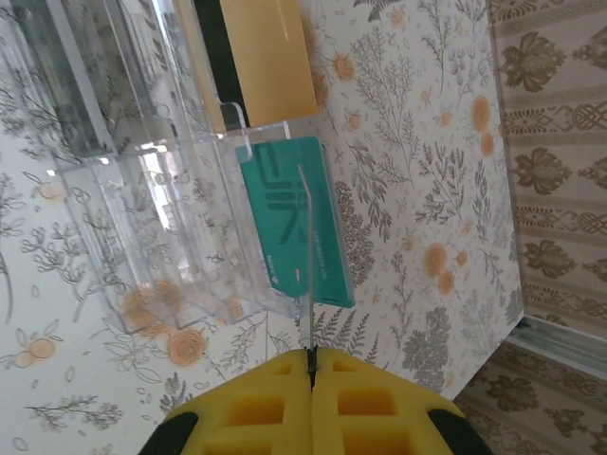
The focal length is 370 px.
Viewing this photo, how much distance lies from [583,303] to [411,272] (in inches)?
12.97

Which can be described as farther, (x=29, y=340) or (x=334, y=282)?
(x=29, y=340)

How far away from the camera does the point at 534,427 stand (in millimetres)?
497

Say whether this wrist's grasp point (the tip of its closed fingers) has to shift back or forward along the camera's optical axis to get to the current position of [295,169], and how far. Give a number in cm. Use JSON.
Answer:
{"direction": "forward", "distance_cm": 8.2}

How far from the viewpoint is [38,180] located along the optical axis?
8.04 inches

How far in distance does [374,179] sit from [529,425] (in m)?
0.424

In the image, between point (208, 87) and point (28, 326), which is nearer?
point (208, 87)

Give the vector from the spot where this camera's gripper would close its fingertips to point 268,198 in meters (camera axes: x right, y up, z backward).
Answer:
(-0.020, 0.050, -0.096)

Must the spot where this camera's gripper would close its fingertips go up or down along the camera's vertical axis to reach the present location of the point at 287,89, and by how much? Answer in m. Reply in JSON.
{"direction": "up", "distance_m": 0.096}

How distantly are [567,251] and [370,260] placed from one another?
343 mm

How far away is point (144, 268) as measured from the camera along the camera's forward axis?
24.4 centimetres

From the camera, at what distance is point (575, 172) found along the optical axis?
459mm

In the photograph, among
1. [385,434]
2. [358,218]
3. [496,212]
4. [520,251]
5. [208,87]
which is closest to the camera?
[385,434]

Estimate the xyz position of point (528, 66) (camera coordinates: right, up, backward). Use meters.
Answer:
(0.268, 0.193, -0.441)

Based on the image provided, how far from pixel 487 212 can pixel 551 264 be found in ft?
0.553

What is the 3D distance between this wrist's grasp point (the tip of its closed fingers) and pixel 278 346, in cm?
23.4

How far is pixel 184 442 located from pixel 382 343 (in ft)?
1.199

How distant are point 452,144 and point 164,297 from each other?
33.6 cm

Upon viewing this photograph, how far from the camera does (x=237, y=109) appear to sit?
0.572ft

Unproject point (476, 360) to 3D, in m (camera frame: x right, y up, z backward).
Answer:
(0.239, -0.188, -0.517)

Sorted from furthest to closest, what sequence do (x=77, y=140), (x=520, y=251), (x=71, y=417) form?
(x=520, y=251), (x=71, y=417), (x=77, y=140)

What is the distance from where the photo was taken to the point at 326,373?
7.6 centimetres

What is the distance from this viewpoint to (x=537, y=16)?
410 millimetres

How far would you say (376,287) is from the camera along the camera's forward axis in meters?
0.375

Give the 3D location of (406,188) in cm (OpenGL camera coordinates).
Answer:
(10.2, 4.0, -37.9)

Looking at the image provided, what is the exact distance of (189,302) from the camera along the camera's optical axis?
26.5 cm

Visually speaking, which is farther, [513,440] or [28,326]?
[513,440]
